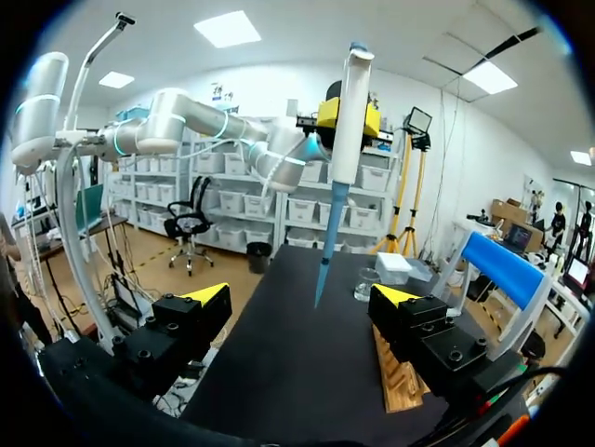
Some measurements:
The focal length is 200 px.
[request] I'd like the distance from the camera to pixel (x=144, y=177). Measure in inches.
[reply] 94.2 inches.
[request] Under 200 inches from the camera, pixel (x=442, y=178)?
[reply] Yes.
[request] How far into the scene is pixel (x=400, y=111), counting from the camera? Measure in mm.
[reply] 2068 millimeters.
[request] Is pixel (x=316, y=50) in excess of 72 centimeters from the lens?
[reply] Yes.
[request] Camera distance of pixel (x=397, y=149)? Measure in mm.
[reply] 2127 millimeters.
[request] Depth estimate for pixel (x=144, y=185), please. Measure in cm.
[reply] 223.9 centimeters.
